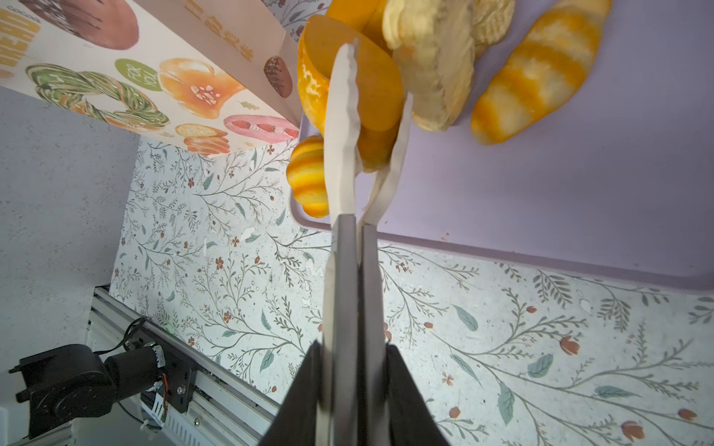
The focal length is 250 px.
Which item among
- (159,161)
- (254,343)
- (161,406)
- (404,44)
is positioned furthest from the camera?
(159,161)

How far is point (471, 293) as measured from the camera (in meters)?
0.228

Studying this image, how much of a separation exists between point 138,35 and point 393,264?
29.8 centimetres

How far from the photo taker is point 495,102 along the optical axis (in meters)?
0.207

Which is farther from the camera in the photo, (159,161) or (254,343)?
(159,161)

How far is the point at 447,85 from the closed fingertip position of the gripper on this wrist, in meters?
0.180

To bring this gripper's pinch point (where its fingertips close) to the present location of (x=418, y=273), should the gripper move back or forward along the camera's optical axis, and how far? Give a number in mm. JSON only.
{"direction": "forward", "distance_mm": 157}

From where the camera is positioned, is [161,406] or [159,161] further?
[159,161]

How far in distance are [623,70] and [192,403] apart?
0.615 meters

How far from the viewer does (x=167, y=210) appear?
1.565 ft

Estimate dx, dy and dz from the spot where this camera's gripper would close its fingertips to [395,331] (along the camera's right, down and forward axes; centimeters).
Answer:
(4.3, 5.9, 16.1)

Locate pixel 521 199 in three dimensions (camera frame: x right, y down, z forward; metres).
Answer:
(0.144, -0.015, 0.216)

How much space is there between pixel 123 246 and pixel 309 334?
513 mm

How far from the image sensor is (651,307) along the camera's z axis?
176 millimetres

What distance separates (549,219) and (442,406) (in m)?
0.181

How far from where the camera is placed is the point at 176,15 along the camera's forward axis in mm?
215

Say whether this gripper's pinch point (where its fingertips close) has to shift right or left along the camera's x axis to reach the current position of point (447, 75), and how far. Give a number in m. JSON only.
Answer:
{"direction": "right", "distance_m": 0.067}

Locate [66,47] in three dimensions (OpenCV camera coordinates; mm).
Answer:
(-248, -137, 214)

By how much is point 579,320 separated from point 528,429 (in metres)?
0.090

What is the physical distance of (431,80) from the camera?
17.1 cm

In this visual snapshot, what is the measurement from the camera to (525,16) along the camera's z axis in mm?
231

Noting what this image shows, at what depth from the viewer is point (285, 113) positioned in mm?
321

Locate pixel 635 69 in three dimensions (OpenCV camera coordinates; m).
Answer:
(0.217, -0.107, 0.192)

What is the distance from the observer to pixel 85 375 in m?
0.314

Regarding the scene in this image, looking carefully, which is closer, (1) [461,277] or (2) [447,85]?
(2) [447,85]

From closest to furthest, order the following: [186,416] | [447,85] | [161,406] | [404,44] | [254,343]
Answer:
[404,44], [447,85], [254,343], [186,416], [161,406]

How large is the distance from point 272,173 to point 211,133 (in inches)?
3.78
